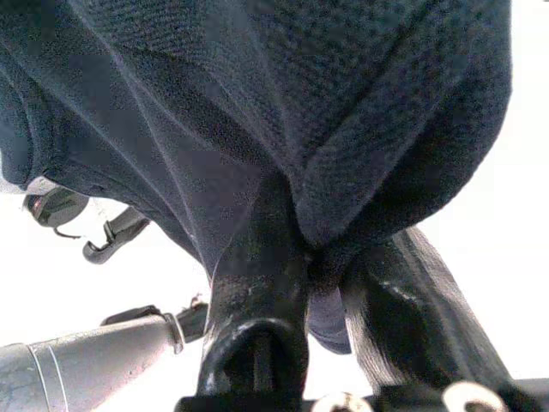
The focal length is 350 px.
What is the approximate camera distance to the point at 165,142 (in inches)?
4.62

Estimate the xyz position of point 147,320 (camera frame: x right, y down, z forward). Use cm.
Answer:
(-15.5, 14.6, 42.5)

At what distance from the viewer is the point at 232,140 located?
0.09m

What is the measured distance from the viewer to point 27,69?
15.3cm

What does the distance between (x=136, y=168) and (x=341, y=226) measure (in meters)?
0.14

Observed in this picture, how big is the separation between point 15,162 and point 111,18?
15.6cm

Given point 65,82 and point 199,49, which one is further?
point 65,82

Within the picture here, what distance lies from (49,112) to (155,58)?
0.445 ft

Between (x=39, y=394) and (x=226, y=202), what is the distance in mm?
255

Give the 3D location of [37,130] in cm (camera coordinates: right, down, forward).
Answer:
(-11.8, -3.6, 17.2)

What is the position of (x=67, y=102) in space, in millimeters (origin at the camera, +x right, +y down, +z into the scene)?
(-98, -47, 163)

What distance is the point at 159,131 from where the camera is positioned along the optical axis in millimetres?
116

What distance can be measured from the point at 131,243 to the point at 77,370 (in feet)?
1.99

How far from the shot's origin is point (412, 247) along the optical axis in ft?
0.20

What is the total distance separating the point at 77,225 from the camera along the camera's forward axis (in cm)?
60.8

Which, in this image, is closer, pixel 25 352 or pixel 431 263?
pixel 431 263

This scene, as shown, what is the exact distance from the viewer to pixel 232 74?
0.06m

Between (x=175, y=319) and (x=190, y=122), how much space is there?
1.520 ft

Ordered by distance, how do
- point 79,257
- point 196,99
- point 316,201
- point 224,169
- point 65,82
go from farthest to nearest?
point 79,257 → point 65,82 → point 224,169 → point 196,99 → point 316,201

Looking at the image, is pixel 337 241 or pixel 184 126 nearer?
pixel 337 241

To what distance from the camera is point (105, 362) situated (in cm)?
32.5

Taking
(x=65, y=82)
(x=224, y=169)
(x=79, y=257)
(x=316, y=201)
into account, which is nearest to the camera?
(x=316, y=201)

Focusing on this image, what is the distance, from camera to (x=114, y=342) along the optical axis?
0.35m
